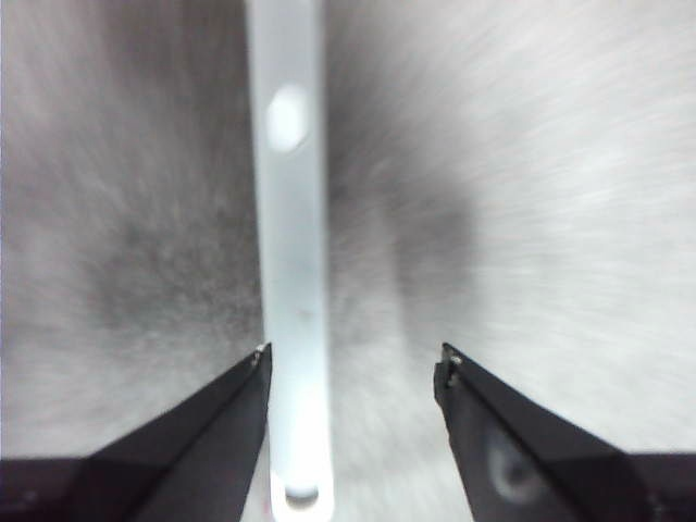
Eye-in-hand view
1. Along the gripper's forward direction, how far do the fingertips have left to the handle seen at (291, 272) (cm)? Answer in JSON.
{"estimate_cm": 2.8}
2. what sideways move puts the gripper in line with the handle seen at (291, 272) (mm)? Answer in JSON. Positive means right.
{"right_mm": -20}
